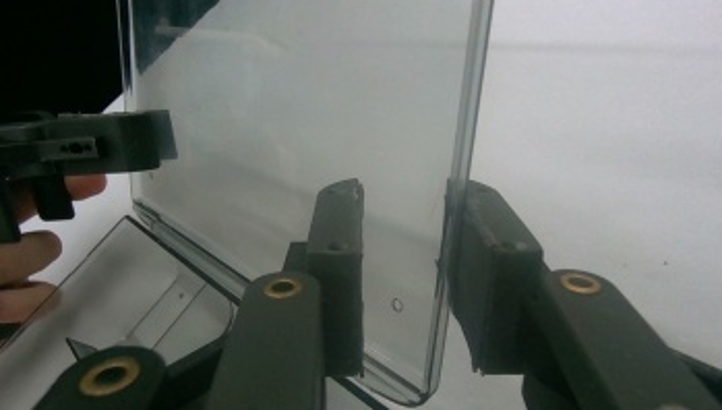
- From the camera's point of view, is the point at (567, 239) or the point at (538, 361) farther away?
- the point at (567, 239)
- Report the depth value at the point at (557, 203). Round it.
- ~16cm
- What's the length of the vector from the point at (603, 259) to the point at (576, 148)? Round it.
- ~5cm
- In this picture, how far from the camera is the point at (491, 77)? Round it.
- ~23cm
- distance camera the point at (509, 361)
Round it.
- ~8cm
- If I'm looking through this camera, how far away is the point at (576, 148)? Round it.
- ~18cm
- How far does the camera sit from the point at (603, 259)? Round it.
- ~14cm
- Taking depth into account, what's the distance between the point at (557, 203) and the point at (491, 77)? Round it.
- ~9cm
